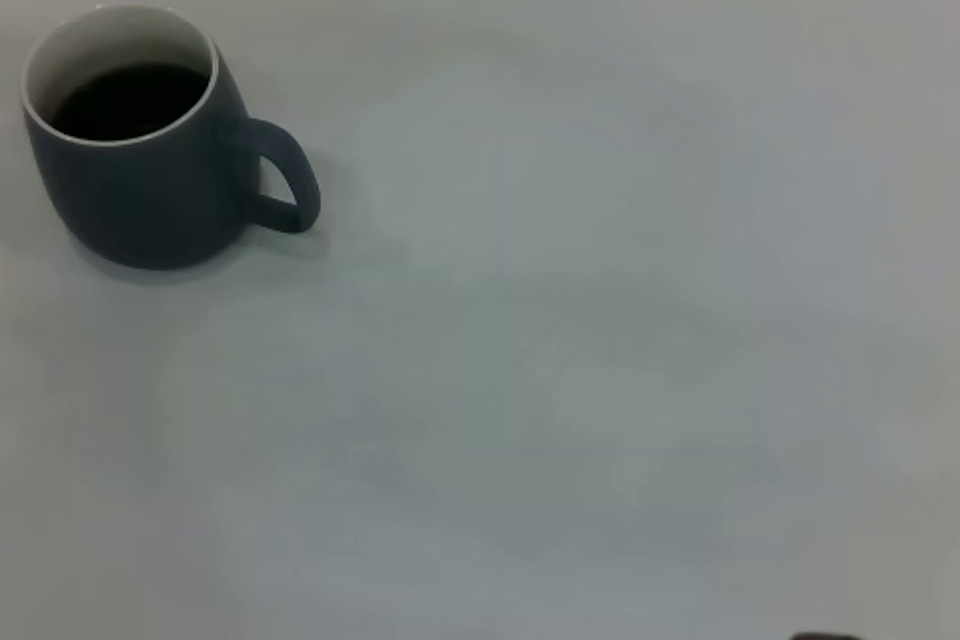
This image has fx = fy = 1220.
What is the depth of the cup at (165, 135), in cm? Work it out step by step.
Actual span ≈ 11.6 cm
Endpoints: (126, 6), (203, 261)
Apparent span = √((203 - 126)² + (261 - 6)²) = 266 px
Distance = focal length × actual span / apparent span = 1220 × 11.6 / 266 = 53.2 cm
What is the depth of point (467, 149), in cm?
60.9
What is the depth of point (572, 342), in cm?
55.3
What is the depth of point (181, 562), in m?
0.497
